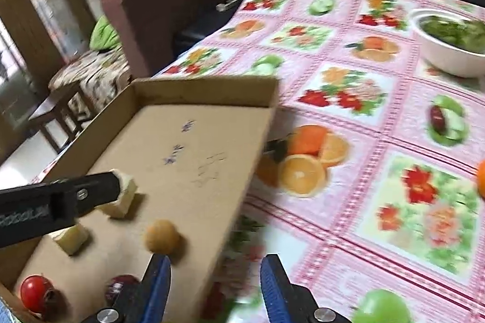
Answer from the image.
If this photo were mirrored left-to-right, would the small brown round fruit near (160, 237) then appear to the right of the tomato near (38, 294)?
No
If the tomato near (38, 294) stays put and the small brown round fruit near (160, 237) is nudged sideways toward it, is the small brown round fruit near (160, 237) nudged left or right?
Left
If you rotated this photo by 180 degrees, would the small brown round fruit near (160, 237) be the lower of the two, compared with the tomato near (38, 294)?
Yes
